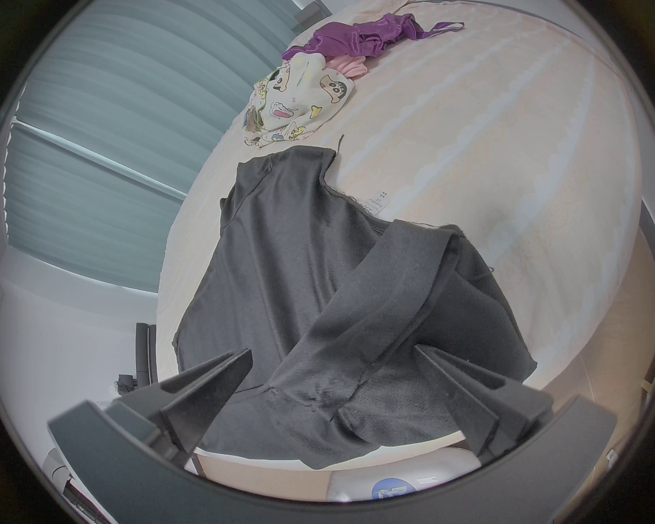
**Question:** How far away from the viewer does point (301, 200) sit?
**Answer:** Approx. 19.5 centimeters.

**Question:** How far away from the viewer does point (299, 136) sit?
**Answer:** Approx. 24.8 centimeters.

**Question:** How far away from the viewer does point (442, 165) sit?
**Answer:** Approx. 11.9 centimeters.

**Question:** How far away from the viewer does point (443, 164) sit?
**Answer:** Approx. 11.8 centimeters.

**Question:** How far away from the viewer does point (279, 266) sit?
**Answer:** Approx. 19.2 centimeters.

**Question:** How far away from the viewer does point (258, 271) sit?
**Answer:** Approx. 20.1 centimeters.

